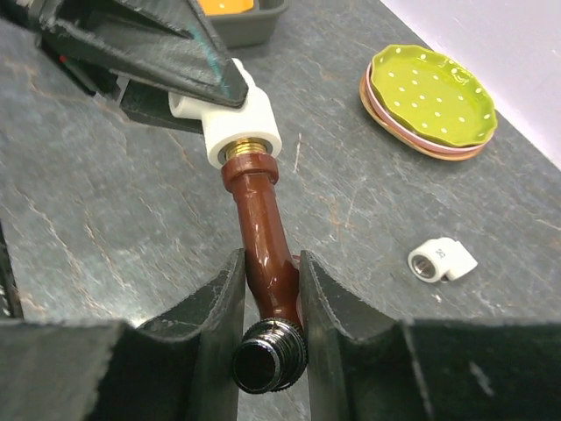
the matte white elbow fitting at [240, 119] to the reddish-brown faucet at [256, 207] dist:
43mm
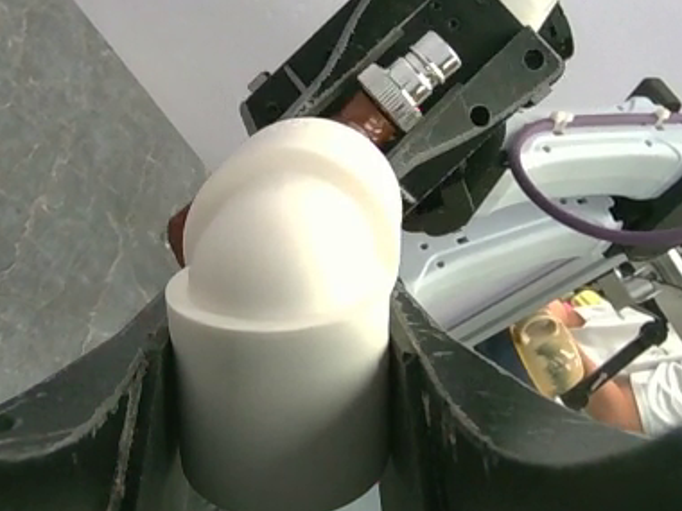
point [614, 133] to point [568, 438] dist:
452mm
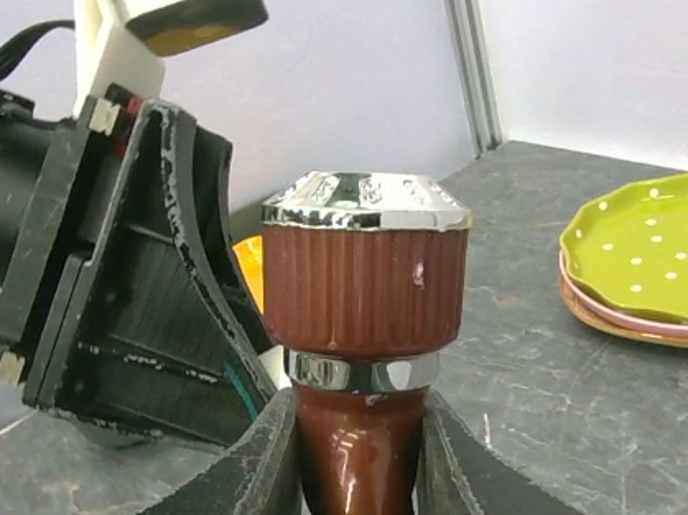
point [344, 2] to the reddish-brown faucet at [362, 288] dist:
732mm
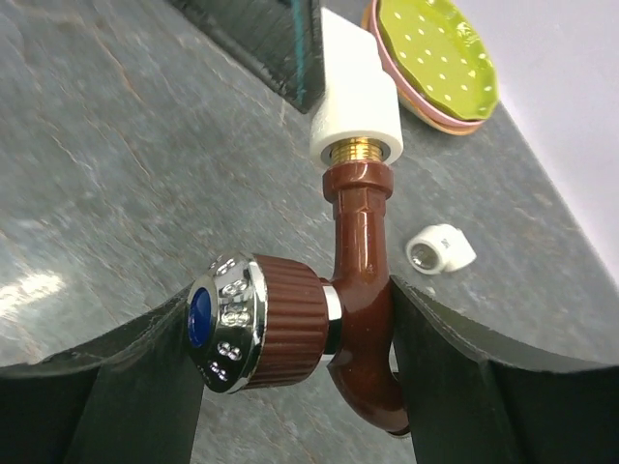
the reddish-brown faucet at [360, 262] to point [417, 362] dist:
38mm
